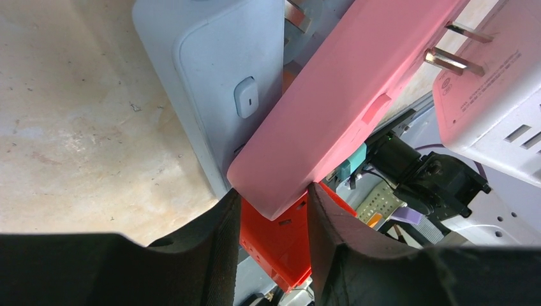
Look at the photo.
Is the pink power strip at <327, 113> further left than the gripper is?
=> no
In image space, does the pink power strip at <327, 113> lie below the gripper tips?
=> no
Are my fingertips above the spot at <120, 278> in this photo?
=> yes
